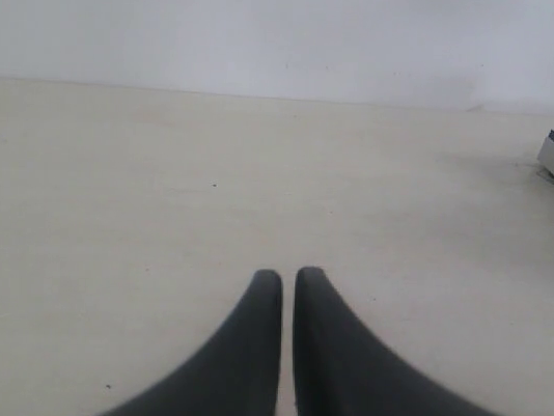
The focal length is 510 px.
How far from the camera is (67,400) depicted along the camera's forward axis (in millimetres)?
294

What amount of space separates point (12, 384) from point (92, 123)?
331 mm

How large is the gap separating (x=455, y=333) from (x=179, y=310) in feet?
0.632

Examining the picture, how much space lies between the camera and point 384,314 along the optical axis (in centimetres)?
37.0

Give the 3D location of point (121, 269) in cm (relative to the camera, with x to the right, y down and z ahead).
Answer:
(-11.4, 4.5, 38.2)

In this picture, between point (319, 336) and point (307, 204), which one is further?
point (307, 204)

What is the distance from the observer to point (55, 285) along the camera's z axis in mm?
364

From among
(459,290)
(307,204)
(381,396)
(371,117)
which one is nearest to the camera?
(381,396)

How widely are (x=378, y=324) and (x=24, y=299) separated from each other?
0.789 feet

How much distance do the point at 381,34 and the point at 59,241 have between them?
1.462ft

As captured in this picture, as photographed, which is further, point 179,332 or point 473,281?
point 473,281

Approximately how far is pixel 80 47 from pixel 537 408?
587 mm

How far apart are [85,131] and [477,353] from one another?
433 millimetres

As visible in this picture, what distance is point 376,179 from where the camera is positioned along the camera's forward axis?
0.526 m

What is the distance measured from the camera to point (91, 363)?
0.314 m

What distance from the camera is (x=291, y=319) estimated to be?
11.8 cm

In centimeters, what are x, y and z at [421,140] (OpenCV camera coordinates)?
(17.6, -8.2, 61.4)

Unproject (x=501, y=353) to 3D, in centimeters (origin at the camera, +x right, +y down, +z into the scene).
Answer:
(15.3, 9.9, 35.1)

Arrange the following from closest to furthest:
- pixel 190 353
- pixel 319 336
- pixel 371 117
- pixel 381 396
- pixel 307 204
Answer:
1. pixel 381 396
2. pixel 319 336
3. pixel 190 353
4. pixel 307 204
5. pixel 371 117

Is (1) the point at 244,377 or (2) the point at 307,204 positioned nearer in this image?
(1) the point at 244,377

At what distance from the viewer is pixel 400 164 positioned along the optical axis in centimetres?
55.9

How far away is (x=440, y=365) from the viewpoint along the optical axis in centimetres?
33.7

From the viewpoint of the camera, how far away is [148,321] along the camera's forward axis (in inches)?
13.59
